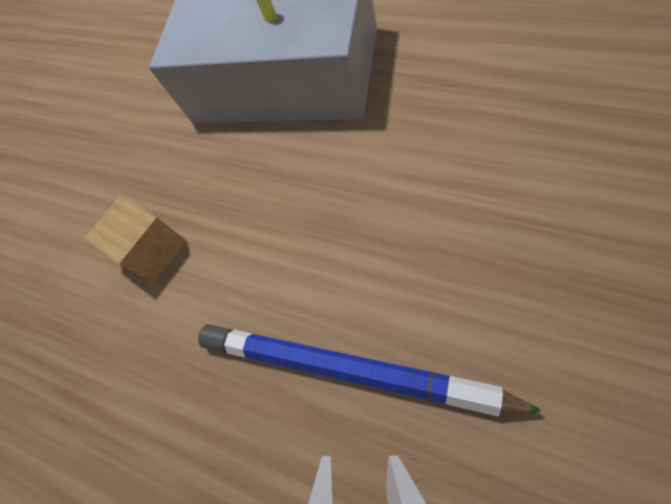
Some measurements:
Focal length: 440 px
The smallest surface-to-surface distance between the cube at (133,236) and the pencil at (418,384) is 39 millimetres.
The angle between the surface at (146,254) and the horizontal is 90 deg.
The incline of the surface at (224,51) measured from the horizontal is 0 deg.
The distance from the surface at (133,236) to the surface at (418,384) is 128 millimetres.
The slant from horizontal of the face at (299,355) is 1 deg.
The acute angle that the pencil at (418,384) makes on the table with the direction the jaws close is 14 deg.
